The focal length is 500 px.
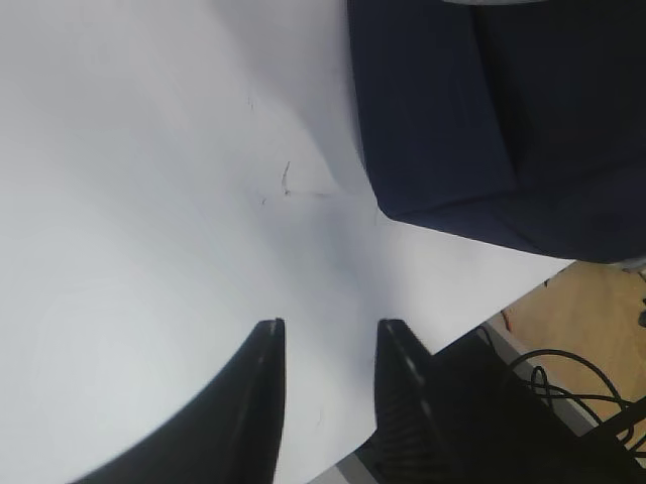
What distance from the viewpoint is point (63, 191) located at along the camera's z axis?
0.870ft

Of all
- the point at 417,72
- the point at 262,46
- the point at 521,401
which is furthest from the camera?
the point at 521,401

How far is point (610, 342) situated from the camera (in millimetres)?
1347

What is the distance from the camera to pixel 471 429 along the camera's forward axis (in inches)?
2.89

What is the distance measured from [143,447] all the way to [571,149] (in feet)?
0.536

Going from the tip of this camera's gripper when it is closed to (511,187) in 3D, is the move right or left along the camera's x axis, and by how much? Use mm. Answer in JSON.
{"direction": "right", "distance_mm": 72}

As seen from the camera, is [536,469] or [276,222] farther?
[276,222]

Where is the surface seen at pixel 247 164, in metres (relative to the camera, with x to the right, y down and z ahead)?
(-0.043, -0.035, 0.286)

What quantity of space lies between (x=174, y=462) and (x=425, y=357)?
51 millimetres

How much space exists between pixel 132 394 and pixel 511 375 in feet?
1.976

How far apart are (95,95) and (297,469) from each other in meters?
0.251

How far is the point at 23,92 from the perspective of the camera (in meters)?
0.257

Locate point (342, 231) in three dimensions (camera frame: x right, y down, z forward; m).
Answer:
(0.012, 0.004, 0.307)

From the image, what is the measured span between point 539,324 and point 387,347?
1307mm

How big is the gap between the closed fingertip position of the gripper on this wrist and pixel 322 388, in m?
0.206

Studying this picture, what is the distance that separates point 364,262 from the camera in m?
0.314

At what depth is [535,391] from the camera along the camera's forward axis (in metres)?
0.725

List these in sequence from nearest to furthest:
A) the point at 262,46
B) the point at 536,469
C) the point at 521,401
the point at 536,469 → the point at 262,46 → the point at 521,401

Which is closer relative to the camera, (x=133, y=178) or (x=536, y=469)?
(x=536, y=469)

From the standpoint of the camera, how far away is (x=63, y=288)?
26.9 cm

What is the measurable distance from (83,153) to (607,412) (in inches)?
25.21

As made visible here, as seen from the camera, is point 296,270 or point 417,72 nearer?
point 417,72

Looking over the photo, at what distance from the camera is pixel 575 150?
6.81 inches

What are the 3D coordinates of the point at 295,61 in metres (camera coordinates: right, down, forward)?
(-0.016, -0.095, 0.289)

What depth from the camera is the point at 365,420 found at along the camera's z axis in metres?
0.326

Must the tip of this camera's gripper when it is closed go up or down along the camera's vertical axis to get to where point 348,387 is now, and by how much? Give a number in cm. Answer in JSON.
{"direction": "down", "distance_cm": 6.9}

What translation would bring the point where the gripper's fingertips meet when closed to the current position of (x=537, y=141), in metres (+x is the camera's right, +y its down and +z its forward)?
(0.076, -0.066, 0.064)
